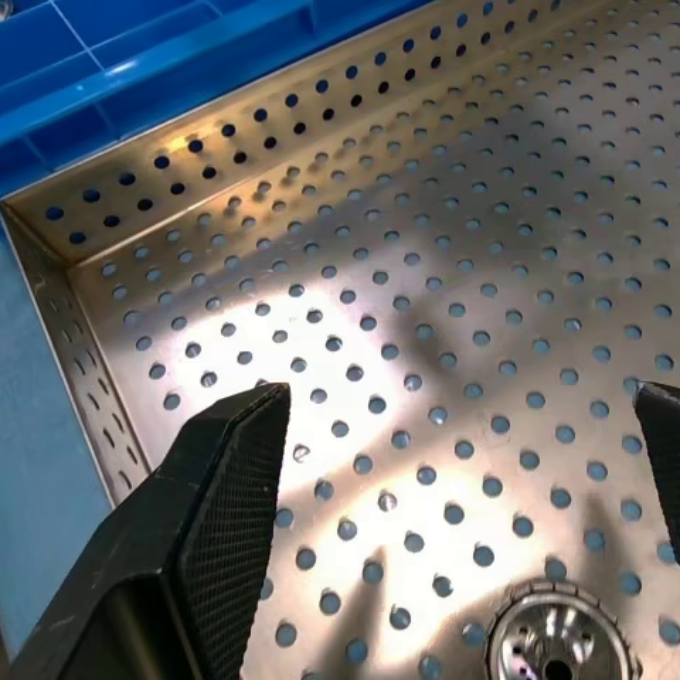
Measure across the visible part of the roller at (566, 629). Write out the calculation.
Actual span: about 3.2 cm
Edges: (490, 629), (618, 629)
Span in the image = 618 - 490 = 128 px
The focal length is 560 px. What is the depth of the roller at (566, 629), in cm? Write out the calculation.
Distance = focal length * actual span / span in the image = 560 * 3.2 / 128 = 14.0 cm
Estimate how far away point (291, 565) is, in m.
0.167
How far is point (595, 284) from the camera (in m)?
0.206
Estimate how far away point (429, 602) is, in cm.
15.8
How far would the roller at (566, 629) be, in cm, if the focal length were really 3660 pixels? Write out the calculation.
Distance = focal length * actual span / span in the image = 3660 * 3.2 / 128 = 91.5 cm
